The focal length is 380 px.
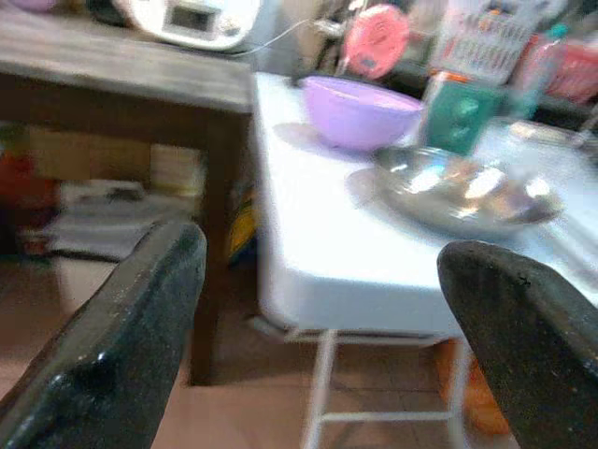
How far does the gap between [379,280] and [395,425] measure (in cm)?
84.8

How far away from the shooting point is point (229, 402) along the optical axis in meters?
0.870

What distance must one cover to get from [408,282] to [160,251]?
16.8 cm

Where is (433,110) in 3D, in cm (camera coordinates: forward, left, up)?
(45.7, -15.8, 13.6)

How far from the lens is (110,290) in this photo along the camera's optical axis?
66mm

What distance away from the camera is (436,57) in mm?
855

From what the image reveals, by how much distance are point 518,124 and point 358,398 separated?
0.741m

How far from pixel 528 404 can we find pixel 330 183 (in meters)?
0.270

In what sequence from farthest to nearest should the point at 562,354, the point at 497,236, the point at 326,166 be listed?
the point at 326,166 → the point at 497,236 → the point at 562,354

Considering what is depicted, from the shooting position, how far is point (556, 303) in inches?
2.58

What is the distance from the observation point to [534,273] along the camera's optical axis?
0.073 metres

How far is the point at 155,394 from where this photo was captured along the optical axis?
71mm

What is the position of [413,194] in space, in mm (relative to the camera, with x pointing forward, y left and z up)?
(293, -86, 23)

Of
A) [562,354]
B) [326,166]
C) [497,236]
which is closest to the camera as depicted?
[562,354]

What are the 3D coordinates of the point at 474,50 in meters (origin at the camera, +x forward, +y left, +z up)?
(0.858, -0.391, 0.395)

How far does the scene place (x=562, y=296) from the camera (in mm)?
67

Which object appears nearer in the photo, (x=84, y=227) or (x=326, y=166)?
(x=326, y=166)

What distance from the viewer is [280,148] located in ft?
1.284

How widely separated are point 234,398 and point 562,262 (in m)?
0.791

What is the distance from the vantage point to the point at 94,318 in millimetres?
60

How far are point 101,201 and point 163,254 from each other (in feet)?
3.407

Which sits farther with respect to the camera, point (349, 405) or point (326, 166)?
point (349, 405)

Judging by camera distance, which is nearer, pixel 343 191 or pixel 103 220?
pixel 343 191
